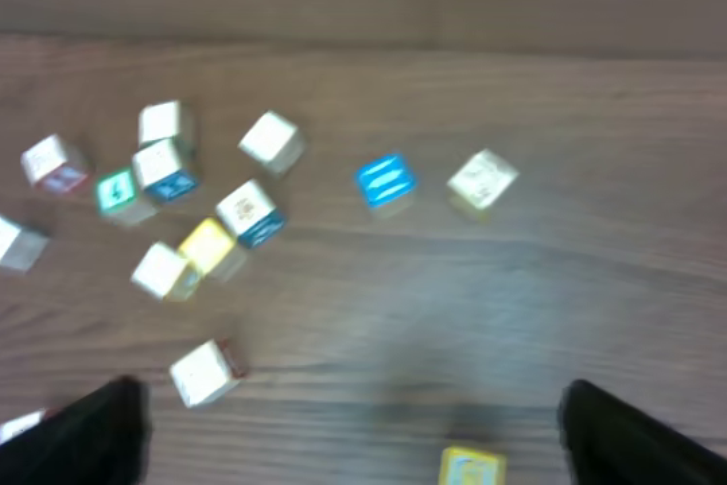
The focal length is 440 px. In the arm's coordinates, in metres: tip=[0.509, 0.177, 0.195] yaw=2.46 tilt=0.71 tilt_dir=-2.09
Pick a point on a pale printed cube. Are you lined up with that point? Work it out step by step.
Pale printed cube: at (273, 142)
Where the gripper would land if it went straight down: (407, 373)
Error right in the image ~ -0.091 m
Error up in the image ~ 0.159 m
Image right, in the arm's axes = (cos(yaw), sin(yaw)) = (cos(2.46), sin(2.46)) = (-0.777, 0.630)
Image up, in the arm's axes = (-sin(yaw), cos(yaw)) = (-0.630, -0.777)
Move = error right * image right + error up * image up = -0.091 * (-0.777, 0.630) + 0.159 * (-0.630, -0.777) = (-0.029, -0.181) m
New position = tip + move = (0.509, 0.177) + (-0.029, -0.181) = (0.480, -0.004) m
Distance to move = sqrt((-0.029)**2 + (-0.181)**2) = 0.183 m
Lined up (within 0.02 m)? 0.183 >= 0.02, so no
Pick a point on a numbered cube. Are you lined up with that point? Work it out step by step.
Numbered cube: at (7, 247)
Where the gripper would land if it went straight down: (407, 373)
Error right in the image ~ -0.296 m
Error up in the image ~ 0.089 m
Image right, in the arm's axes = (cos(yaw), sin(yaw)) = (cos(2.46), sin(2.46)) = (-0.777, 0.630)
Image up, in the arm's axes = (-sin(yaw), cos(yaw)) = (-0.630, -0.777)
Move = error right * image right + error up * image up = -0.296 * (-0.777, 0.630) + 0.089 * (-0.630, -0.777) = (0.174, -0.256) m
New position = tip + move = (0.509, 0.177) + (0.174, -0.256) = (0.683, -0.079) m
Distance to move = sqrt(0.174**2 + (-0.256)**2) = 0.310 m
Lined up (within 0.02 m)? 0.310 >= 0.02, so no
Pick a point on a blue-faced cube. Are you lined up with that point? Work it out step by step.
Blue-faced cube: at (384, 177)
Where the gripper would land if it went straight down: (407, 373)
Error right in the image ~ -0.011 m
Error up in the image ~ 0.126 m
Image right, in the arm's axes = (cos(yaw), sin(yaw)) = (cos(2.46), sin(2.46)) = (-0.777, 0.630)
Image up, in the arm's axes = (-sin(yaw), cos(yaw)) = (-0.630, -0.777)
Move = error right * image right + error up * image up = -0.011 * (-0.777, 0.630) + 0.126 * (-0.630, -0.777) = (-0.071, -0.105) m
New position = tip + move = (0.509, 0.177) + (-0.071, -0.105) = (0.438, 0.072) m
Distance to move = sqrt((-0.071)**2 + (-0.105)**2) = 0.127 m
Lined up (within 0.02 m)? 0.127 >= 0.02, so no
